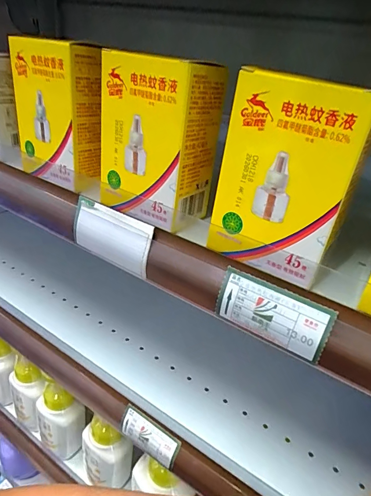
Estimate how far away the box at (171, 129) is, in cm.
23.2
